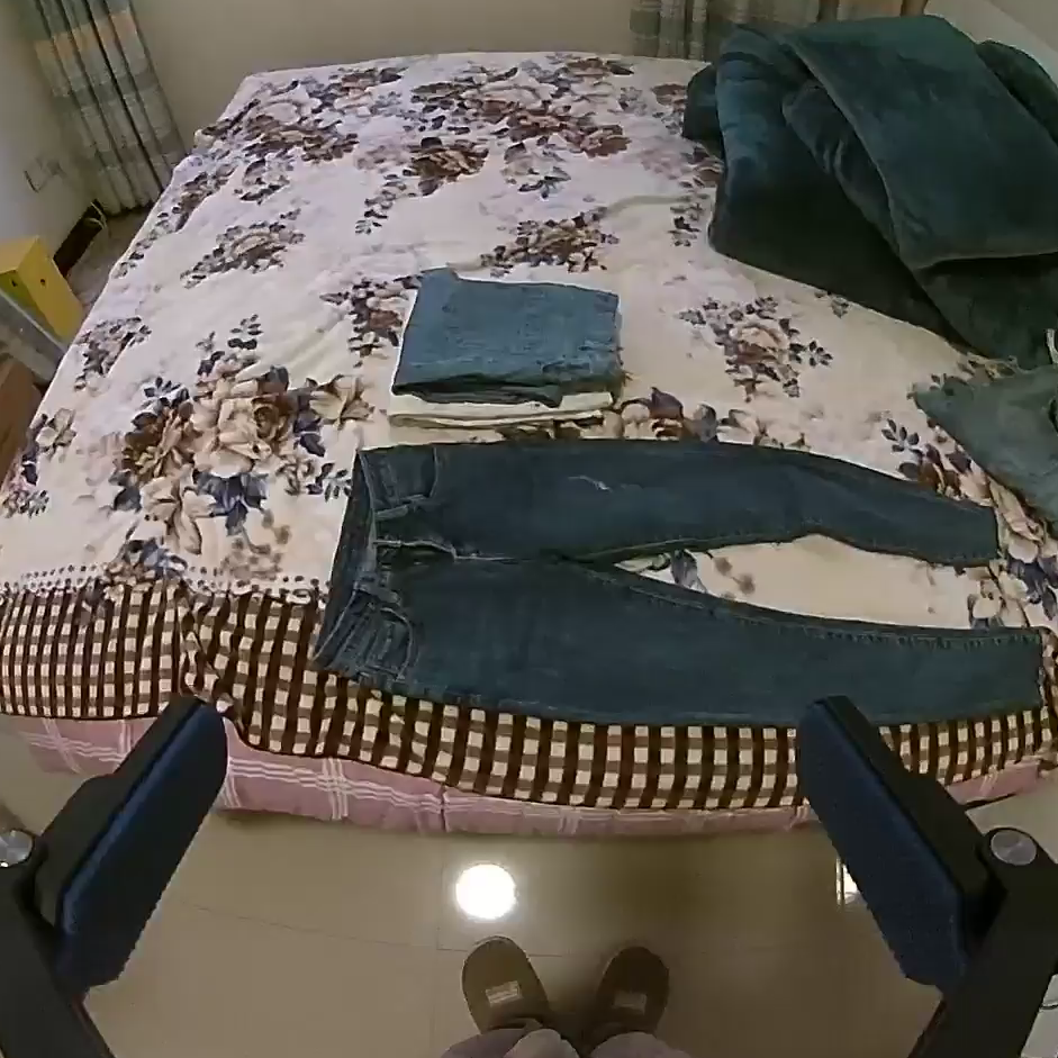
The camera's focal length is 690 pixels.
1. Camera-to-floral-and-checked patterned bedspread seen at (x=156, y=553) range? Roughly is fine.
around 34 inches
2. Edge to edge, how wide is the dark garment seen at (x=476, y=341)? Roughly is fine.
around 13 inches
3. The dark blue jeans or the dark garment seen at (x=476, y=341): which one is nearer the camera?
the dark blue jeans
